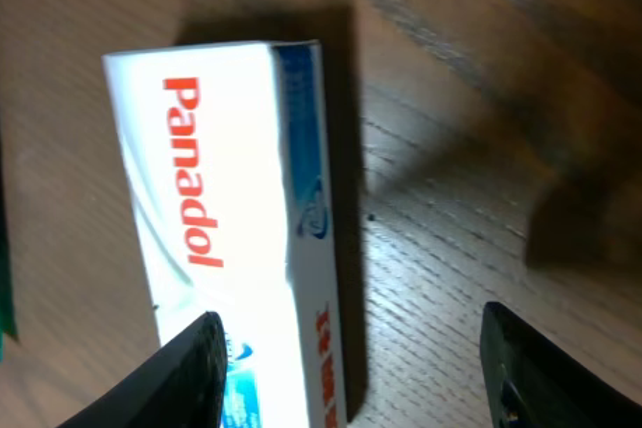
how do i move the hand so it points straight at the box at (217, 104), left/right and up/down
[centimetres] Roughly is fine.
left: 3 centimetres and up: 4 centimetres
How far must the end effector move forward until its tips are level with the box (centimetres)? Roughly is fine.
3 centimetres
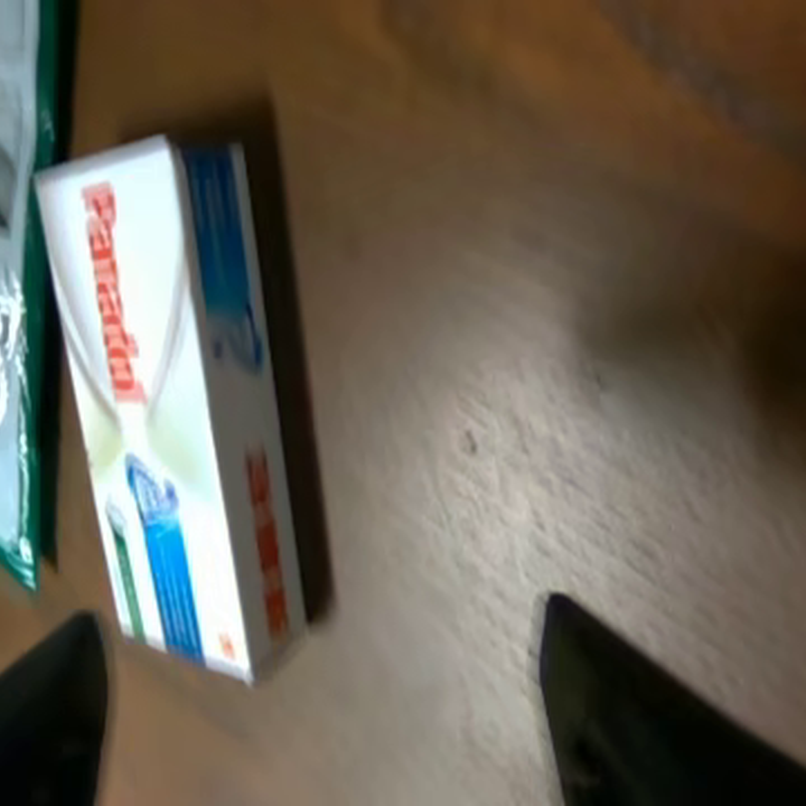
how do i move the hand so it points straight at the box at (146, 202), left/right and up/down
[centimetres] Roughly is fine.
left: 3 centimetres and up: 5 centimetres
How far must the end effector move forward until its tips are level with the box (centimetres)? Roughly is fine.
8 centimetres
